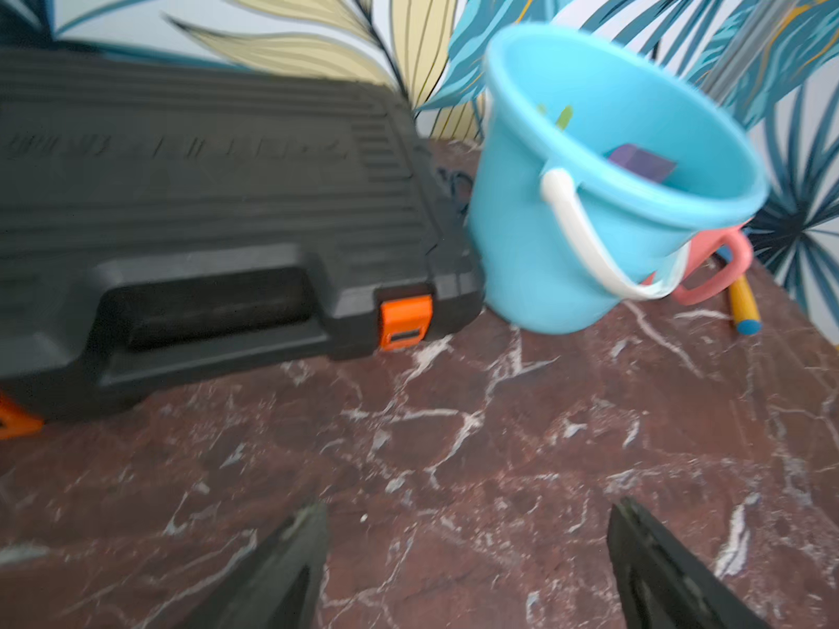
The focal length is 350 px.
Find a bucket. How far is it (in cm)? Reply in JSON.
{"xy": [575, 228], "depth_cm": 20.3}
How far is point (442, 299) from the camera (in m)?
0.260
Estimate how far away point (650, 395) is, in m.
0.354
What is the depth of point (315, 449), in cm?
24.7
